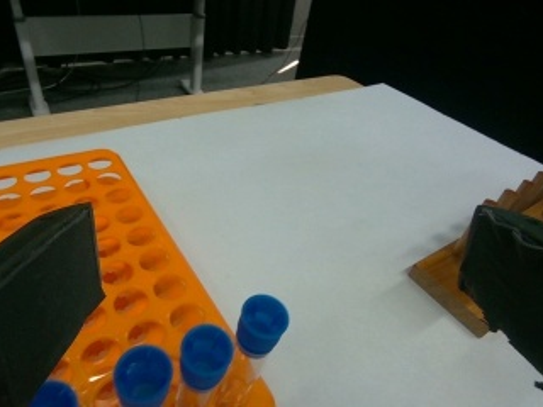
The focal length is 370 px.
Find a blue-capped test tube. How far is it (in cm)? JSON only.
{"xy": [143, 368], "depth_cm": 10.6}
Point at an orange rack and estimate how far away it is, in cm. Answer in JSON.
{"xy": [158, 302], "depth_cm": 20.1}
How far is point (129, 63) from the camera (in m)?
2.168
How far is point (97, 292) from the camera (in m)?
0.085
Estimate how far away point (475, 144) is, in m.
0.519
